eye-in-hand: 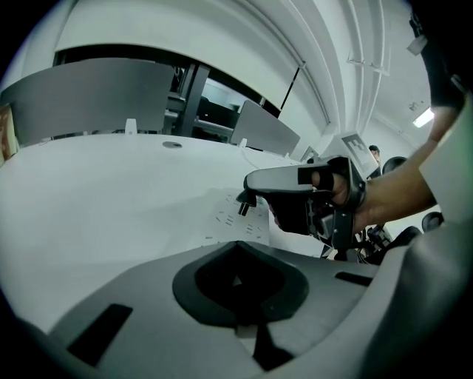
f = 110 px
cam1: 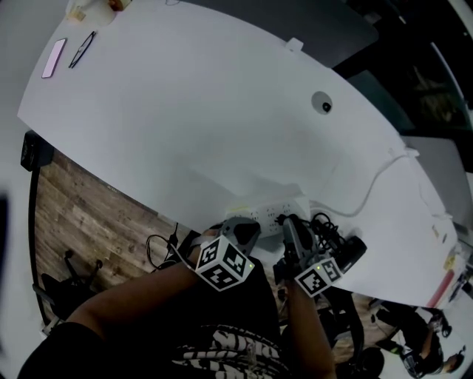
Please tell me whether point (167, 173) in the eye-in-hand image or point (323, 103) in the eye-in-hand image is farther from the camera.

point (323, 103) in the eye-in-hand image

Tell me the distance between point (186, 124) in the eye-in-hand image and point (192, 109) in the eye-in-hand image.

approximately 3.9 in

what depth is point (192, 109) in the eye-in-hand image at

approximately 23.9 in

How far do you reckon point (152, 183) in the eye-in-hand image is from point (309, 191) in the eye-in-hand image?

approximately 9.6 in

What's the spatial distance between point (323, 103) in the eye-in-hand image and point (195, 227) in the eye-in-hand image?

approximately 91.2 in

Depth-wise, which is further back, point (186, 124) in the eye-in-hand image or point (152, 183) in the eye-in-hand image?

point (186, 124) in the eye-in-hand image

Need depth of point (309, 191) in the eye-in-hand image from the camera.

approximately 4.3 in

